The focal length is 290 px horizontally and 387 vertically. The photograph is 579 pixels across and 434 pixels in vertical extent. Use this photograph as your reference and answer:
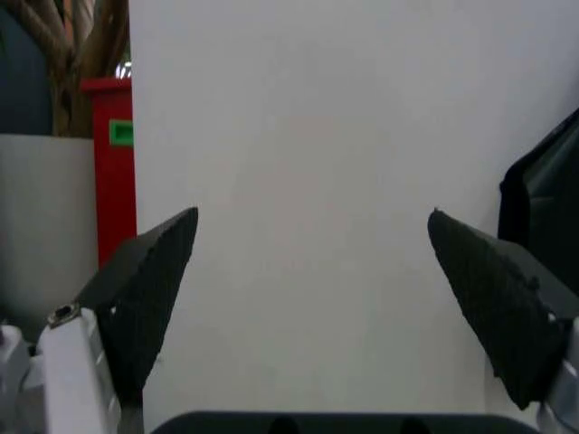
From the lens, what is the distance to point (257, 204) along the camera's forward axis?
48.8 centimetres

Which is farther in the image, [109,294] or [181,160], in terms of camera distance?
[181,160]

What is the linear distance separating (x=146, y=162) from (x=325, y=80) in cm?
30.9

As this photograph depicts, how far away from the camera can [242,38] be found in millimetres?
459

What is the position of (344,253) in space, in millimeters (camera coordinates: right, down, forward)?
(94, 43, 494)

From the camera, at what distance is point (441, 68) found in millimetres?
460

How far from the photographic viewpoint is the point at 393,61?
0.460m

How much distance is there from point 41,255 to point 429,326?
0.829 metres

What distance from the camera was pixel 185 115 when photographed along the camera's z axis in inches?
18.67

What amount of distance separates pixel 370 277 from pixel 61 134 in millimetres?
825

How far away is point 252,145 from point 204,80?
0.107 m

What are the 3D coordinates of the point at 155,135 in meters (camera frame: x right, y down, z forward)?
(-0.217, -0.104, 0.479)

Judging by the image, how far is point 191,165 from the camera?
1.585ft

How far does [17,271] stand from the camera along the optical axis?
0.673m

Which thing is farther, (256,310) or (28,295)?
(28,295)

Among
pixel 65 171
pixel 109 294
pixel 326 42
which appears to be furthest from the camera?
pixel 65 171

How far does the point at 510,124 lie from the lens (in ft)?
1.533

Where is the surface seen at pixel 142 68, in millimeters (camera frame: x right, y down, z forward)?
(-232, -181, 467)

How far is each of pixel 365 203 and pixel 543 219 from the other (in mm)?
253

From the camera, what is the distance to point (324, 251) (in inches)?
19.44

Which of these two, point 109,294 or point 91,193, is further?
point 91,193

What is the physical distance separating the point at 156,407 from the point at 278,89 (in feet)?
1.543

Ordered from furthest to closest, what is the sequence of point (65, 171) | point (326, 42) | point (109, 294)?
point (65, 171) > point (326, 42) > point (109, 294)
